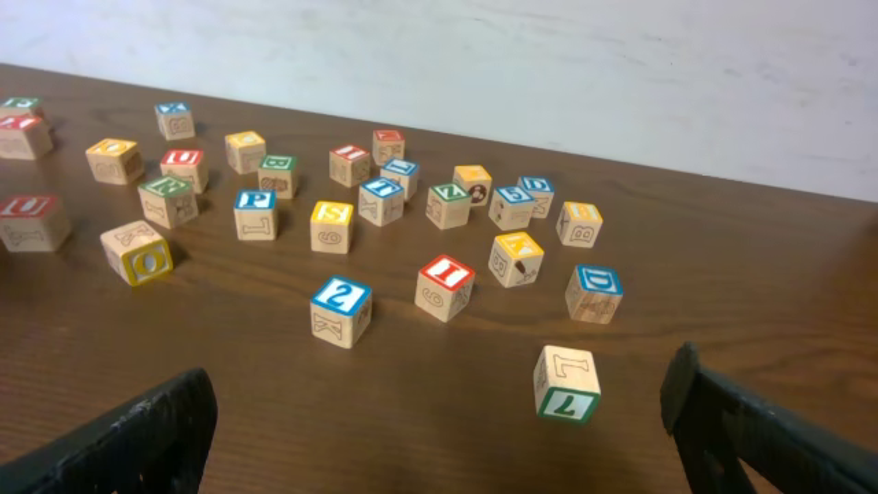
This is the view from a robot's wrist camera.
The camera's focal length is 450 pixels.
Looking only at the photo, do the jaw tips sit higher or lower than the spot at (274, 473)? higher
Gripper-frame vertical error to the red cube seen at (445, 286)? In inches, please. down 3 inches
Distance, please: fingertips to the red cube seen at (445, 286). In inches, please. 8 inches
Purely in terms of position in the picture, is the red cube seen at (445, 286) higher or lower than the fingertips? higher
